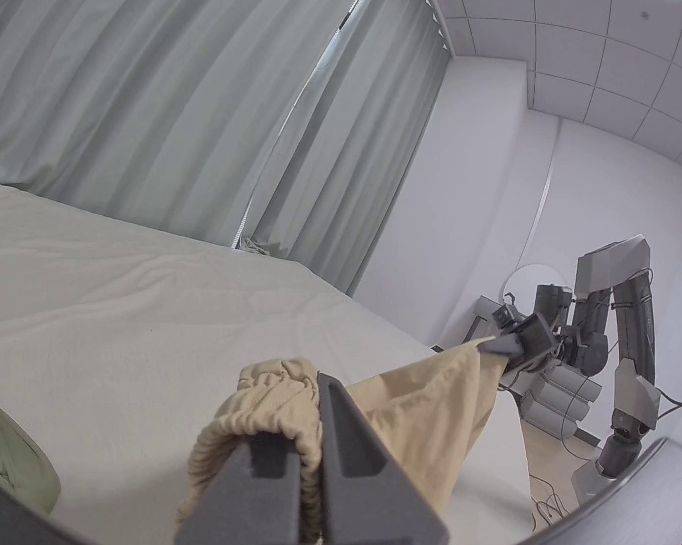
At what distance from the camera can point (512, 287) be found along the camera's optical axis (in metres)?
2.291

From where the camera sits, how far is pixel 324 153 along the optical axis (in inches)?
55.80

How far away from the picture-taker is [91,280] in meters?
0.381

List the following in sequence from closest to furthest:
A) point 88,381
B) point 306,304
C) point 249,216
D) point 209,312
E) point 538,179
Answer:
1. point 88,381
2. point 209,312
3. point 306,304
4. point 249,216
5. point 538,179

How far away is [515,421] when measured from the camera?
0.751m

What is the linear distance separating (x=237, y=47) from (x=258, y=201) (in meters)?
0.764

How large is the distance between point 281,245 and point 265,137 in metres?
0.666

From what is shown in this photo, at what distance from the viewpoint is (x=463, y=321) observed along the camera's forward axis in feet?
8.033

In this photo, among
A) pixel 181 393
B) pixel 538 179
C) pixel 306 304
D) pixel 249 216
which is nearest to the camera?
pixel 181 393

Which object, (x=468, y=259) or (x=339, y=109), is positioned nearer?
(x=339, y=109)

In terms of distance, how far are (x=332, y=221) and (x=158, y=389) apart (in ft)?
5.434

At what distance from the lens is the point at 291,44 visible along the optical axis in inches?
37.48

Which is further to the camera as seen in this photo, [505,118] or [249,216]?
[505,118]

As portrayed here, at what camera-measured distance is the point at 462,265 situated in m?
2.085

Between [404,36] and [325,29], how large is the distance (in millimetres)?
845

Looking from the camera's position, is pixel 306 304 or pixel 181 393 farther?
pixel 306 304

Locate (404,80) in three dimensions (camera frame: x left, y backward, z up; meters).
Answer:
(-0.541, -1.668, 1.468)

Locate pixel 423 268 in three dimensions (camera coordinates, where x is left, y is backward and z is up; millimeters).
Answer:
(-706, -2189, 25)

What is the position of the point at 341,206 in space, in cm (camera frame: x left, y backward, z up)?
(-0.9, -183.3, 47.9)

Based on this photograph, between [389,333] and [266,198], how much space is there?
0.926 m

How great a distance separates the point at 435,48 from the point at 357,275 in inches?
89.63

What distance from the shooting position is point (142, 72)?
0.590 meters

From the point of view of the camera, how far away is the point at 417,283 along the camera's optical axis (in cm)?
220.3
